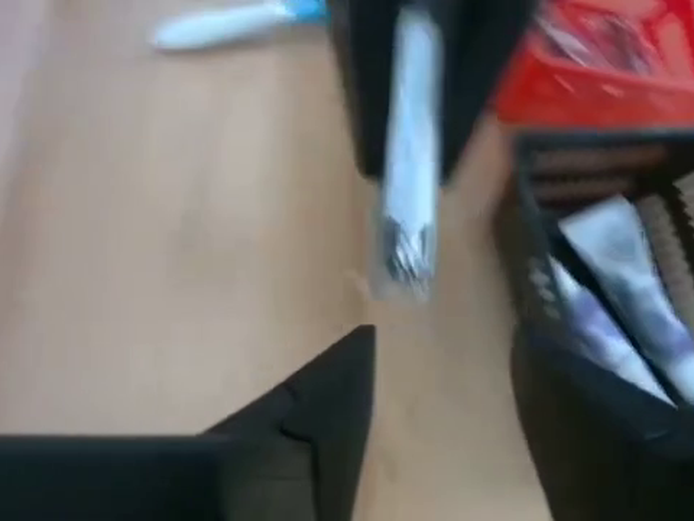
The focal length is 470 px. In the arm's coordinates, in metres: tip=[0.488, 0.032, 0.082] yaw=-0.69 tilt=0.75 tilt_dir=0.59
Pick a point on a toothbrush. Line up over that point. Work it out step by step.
Toothbrush: pixel (204, 29)
Where the gripper would land: (376, 383)
Offset right in the image ~ -0.086 m
Offset up in the image ~ 0.150 m
Image right, in the arm's axes = (cos(yaw), sin(yaw)) = (cos(-0.69), sin(-0.69)) = (0.771, -0.637)
Image up, in the arm's axes = (-sin(yaw), cos(yaw)) = (0.637, 0.771)
Move = offset right * image right + offset up * image up = -0.086 * (0.771, -0.637) + 0.150 * (0.637, 0.771) = (0.029, 0.170) m
New position = tip + move = (0.488, 0.032) + (0.029, 0.170) = (0.517, 0.202) m
Length of the move = sqrt(0.029**2 + 0.170**2) = 0.172 m
Lined up before moving (within 0.02 m)? 0.172 >= 0.02, so no
